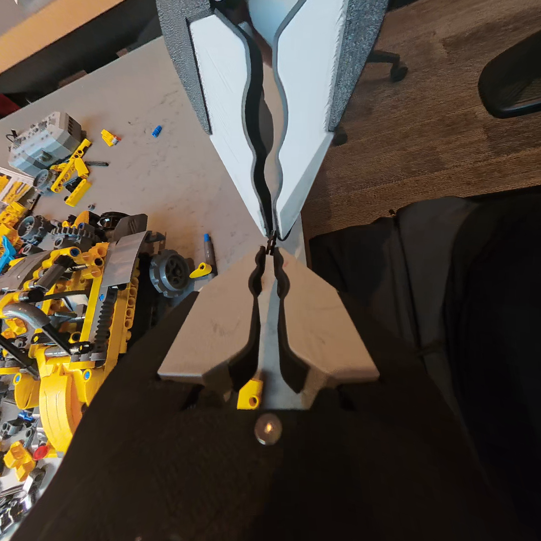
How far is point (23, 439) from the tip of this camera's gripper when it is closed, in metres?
0.285

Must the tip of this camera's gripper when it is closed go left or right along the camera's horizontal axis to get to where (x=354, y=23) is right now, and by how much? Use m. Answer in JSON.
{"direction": "right", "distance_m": 0.030}

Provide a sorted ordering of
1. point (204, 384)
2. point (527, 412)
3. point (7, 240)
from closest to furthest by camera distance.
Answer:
1. point (204, 384)
2. point (527, 412)
3. point (7, 240)

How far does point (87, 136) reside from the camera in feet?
1.128

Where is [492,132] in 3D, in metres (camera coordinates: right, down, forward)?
(0.818, -0.510, 0.836)

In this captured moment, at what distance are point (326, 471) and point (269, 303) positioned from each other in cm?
13.3

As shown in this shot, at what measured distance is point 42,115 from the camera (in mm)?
420

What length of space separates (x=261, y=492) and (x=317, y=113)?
0.405 ft

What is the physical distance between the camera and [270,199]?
13.7cm

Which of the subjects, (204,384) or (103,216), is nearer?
(204,384)

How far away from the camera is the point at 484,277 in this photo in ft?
0.613

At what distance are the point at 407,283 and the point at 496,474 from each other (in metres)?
0.154

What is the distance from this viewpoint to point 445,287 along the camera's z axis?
218mm

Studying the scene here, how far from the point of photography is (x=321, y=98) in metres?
0.094

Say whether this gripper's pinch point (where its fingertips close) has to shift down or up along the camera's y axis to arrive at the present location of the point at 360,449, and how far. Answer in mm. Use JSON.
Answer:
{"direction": "down", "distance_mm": 52}

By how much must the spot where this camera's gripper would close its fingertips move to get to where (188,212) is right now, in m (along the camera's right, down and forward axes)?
(-0.083, -0.045, 0.080)

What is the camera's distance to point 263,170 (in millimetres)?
130

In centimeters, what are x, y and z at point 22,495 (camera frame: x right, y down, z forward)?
(-20.5, 18.5, 18.7)

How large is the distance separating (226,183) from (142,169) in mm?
128

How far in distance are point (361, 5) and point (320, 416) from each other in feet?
0.419

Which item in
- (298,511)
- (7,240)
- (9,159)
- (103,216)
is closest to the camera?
(298,511)

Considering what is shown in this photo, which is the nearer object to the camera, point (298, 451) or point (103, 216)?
point (298, 451)

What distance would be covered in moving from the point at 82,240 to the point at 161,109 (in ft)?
0.781

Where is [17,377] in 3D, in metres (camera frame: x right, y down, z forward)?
(-0.175, 0.074, 0.156)

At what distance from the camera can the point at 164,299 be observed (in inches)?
8.13

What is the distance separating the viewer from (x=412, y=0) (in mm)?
1137

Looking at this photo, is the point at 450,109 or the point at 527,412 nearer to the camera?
the point at 527,412
